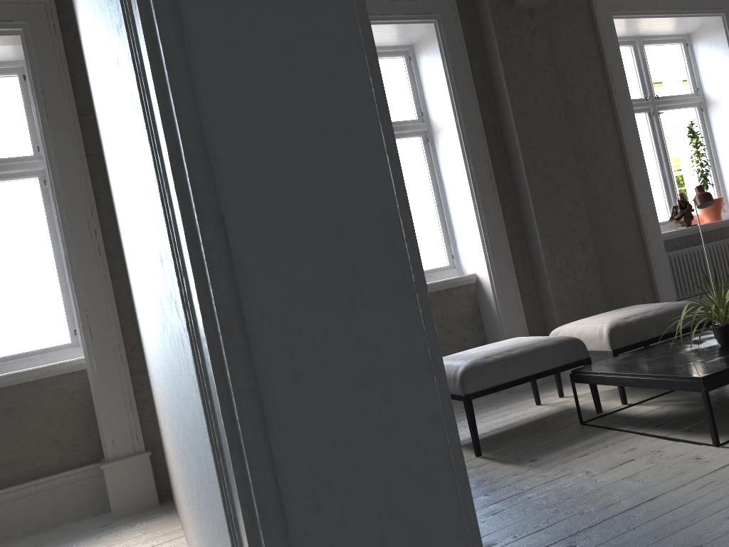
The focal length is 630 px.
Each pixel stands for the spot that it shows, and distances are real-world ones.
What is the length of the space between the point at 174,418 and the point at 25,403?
223cm

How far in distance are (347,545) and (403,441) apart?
104 millimetres

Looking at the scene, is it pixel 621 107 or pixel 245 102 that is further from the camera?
pixel 621 107

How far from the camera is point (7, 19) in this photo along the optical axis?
3.51 meters

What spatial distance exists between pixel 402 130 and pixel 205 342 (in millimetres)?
4383

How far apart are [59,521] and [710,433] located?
343 centimetres

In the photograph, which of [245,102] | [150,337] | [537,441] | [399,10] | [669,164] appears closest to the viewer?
[245,102]

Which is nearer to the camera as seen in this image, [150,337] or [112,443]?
[150,337]

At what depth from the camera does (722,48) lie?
5935mm

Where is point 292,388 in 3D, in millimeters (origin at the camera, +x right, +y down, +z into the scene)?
(-88, 103, 565)

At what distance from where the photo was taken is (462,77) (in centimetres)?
465

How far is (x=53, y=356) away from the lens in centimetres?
377

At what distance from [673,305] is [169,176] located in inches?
149

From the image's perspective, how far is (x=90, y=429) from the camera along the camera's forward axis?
3670 millimetres

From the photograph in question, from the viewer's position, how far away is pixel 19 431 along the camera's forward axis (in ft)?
11.6

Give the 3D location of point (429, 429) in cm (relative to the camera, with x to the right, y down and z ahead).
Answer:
(4, 15, 61)

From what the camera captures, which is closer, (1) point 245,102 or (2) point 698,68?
(1) point 245,102

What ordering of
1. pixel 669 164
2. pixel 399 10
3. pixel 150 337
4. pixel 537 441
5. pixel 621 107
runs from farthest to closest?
pixel 669 164 → pixel 621 107 → pixel 399 10 → pixel 537 441 → pixel 150 337

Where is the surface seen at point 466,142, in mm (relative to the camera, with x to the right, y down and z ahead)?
(548, -955, 4608)

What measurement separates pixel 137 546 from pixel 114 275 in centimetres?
149

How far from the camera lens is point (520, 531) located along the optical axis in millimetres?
2183

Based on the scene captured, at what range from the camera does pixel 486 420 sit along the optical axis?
12.8ft

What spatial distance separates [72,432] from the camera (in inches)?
143
